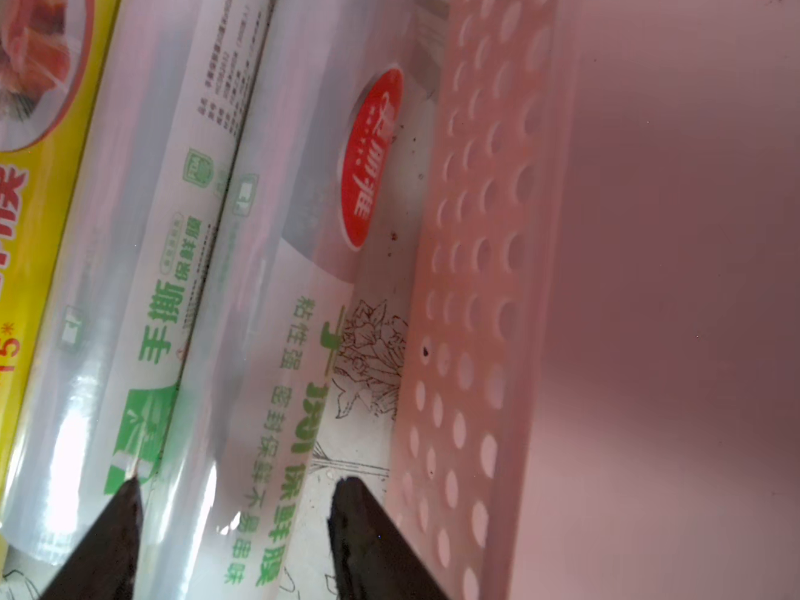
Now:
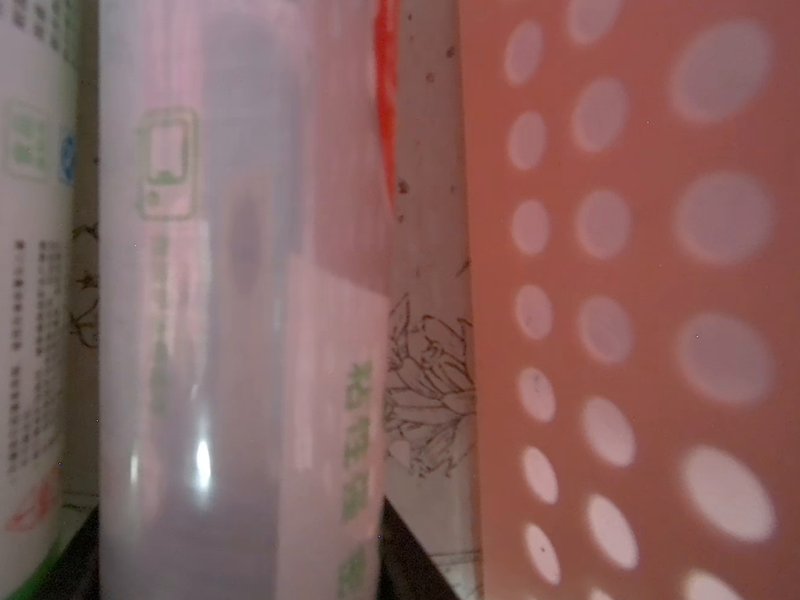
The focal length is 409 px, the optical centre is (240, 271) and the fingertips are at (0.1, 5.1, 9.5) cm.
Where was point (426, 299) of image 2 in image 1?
[396, 306]
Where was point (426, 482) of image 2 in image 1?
[378, 419]
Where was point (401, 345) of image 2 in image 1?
[377, 330]
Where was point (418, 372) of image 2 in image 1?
[384, 349]
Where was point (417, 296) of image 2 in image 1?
[391, 303]
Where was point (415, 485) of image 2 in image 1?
[371, 419]
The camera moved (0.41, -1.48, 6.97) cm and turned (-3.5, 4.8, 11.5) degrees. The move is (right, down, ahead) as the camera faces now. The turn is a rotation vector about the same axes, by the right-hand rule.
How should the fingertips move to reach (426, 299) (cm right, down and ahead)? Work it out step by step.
In image 1: (396, 306)
Lens distortion: small
Corrected for the turn = (396, 306) rotated by (3.5, -4.8, -11.5) degrees = (359, 253)
Disparity in x = 359 - 426 = -67 px
Pixels from centre = 359 - 240 = 119 px
Depth = (focal length * move right - pixels from centre * move ahead) / disparity = (409 * 0.41 - 119 * 6.97) / (-67) = (167.69 - 829.43) / (-67) = -661.74 / (-67) = 9.9 cm
Right of the camera = (x - centre x) * depth / focal length = (426 - 240) * 9.9 / 409 = 4.5 cm
Down from the camera = (y - centre y) * depth / focal length = (299 - 271) * 9.9 / 409 = 0.7 cm
Offset = (right, down, depth) - fingertips = (4.5, 0.7, 9.9) - (0.1, 5.1, 9.5) = (4.4, -4.4, 0.4) cm
Is that point where the fingertips would close? no
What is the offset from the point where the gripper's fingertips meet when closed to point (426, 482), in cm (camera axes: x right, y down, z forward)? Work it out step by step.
In image 1: (378, 419)
Lens distortion: small
Corrected for the turn = (378, 419) rotated by (3.5, -4.8, -11.5) degrees = (362, 362)
Disparity in y = 362 - 482 = -120 px
Pixels from centre = 362 - 271 = 91 px
Depth = (focal length * move down - pixels from centre * move ahead) / disparity = (409 * (-1.48) - 91 * 6.97) / (-120) = (-605.32 - 634.27) / (-120) = -1239.59 / (-120) = 10.3 cm
Right of the camera: about 4.7 cm
Down from the camera: about 5.0 cm
Offset = (right, down, depth) - fingertips = (4.7, 5.0, 10.3) - (0.1, 5.1, 9.5) = (4.6, -0.1, 0.8) cm
Is that point where the fingertips would close? maybe
